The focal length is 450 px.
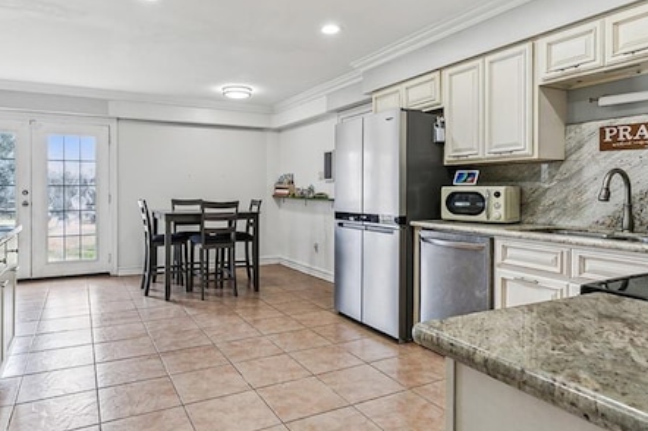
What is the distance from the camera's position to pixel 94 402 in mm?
2400

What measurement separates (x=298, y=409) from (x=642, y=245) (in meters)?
1.87

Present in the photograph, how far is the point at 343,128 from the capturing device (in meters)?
3.97

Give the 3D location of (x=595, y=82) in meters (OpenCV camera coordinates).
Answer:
(1.74, -0.86, 2.97)

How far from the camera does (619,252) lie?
236 cm

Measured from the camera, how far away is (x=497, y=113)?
3210mm

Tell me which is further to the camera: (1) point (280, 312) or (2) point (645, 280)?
(1) point (280, 312)

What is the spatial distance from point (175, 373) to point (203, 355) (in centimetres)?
31

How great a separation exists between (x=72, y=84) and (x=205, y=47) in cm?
235

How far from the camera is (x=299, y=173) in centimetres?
642

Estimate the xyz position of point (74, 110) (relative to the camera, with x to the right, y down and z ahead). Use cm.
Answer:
(-315, -132, 531)

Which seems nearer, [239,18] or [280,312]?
[239,18]

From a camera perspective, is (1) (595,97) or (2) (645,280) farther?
(1) (595,97)

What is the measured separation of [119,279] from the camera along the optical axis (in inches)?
219

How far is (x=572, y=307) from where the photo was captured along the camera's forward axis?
1.04 metres

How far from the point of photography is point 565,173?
3186 millimetres

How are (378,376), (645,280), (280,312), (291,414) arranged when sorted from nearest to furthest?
(645,280), (291,414), (378,376), (280,312)

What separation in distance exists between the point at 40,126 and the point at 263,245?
3441 millimetres

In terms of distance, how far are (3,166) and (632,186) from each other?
6133mm

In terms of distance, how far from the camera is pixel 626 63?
2.56 m

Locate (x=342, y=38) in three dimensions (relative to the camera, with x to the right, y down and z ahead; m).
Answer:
(0.15, -1.49, 3.71)

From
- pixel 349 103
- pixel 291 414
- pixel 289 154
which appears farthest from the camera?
pixel 289 154

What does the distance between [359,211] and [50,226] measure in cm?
403
